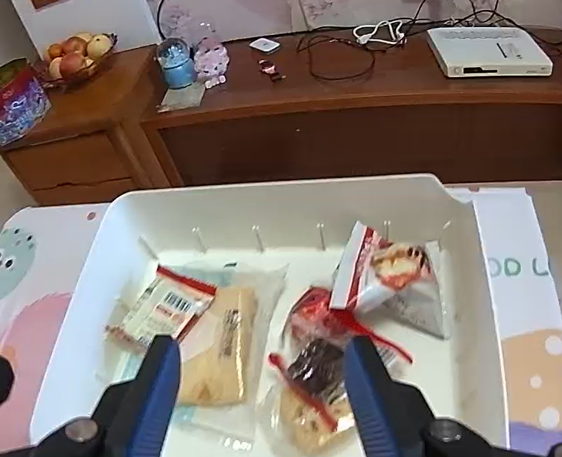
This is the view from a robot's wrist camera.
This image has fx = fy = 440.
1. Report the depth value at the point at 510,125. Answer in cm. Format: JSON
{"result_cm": 107.2}
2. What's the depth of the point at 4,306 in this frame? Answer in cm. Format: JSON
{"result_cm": 44.2}
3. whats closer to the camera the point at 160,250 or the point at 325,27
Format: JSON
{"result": "point at 160,250"}
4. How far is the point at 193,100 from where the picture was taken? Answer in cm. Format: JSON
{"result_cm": 118.6}
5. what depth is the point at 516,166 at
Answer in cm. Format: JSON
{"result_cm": 119.4}
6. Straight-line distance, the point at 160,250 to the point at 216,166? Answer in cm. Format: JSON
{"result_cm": 91.1}
